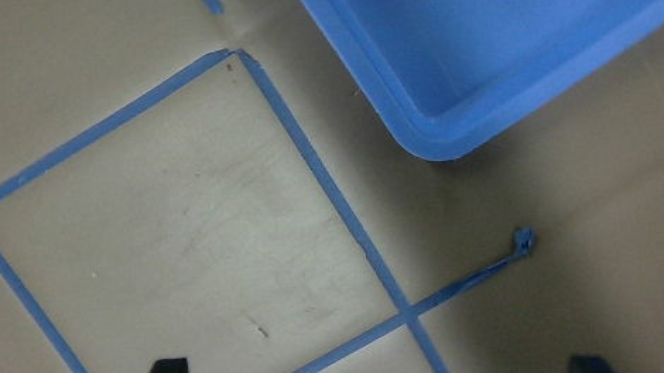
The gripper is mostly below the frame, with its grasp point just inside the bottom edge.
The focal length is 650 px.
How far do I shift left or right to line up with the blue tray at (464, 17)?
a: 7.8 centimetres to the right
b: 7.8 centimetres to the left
a
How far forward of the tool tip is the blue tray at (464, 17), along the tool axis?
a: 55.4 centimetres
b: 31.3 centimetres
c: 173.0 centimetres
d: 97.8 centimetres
b
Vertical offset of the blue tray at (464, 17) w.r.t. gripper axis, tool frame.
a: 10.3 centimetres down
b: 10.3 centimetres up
b
